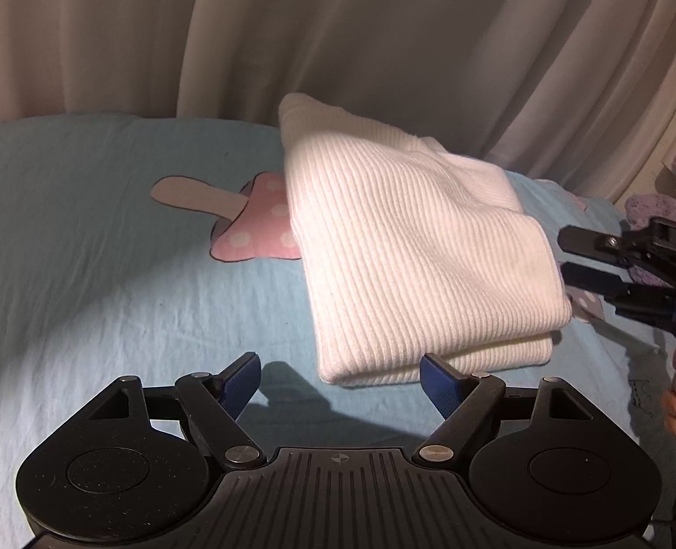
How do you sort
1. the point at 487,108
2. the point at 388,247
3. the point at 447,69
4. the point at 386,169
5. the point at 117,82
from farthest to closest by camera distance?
the point at 487,108
the point at 447,69
the point at 117,82
the point at 386,169
the point at 388,247

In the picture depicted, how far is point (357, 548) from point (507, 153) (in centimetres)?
60.1

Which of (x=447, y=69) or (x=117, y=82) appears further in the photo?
(x=447, y=69)

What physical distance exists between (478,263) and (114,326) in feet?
0.714

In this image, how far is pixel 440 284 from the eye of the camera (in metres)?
0.165

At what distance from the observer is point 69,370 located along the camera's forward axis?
12.6 cm

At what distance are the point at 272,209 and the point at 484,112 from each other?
1.316 feet

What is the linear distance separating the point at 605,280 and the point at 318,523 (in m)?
0.242

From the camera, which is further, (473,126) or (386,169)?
(473,126)

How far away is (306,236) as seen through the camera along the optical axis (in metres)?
0.185

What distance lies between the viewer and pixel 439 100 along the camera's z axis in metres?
0.421

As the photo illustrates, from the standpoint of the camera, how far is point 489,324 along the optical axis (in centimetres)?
16.3

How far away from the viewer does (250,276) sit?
19.5 centimetres

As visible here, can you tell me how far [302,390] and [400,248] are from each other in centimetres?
9.1

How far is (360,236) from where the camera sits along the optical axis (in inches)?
6.92

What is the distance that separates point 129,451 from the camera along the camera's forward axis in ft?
0.173

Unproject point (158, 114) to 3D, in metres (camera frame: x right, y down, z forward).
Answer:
(-0.235, -0.211, 0.346)

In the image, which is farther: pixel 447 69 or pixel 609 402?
pixel 447 69

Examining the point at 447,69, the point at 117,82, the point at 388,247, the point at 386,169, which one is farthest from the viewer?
the point at 447,69

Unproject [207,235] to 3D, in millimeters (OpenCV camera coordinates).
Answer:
(-88, -26, 207)

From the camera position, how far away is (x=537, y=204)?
38.5 cm

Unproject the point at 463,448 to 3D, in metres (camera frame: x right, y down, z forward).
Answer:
(0.028, 0.038, 0.061)

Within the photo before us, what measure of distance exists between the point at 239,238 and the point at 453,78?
390mm
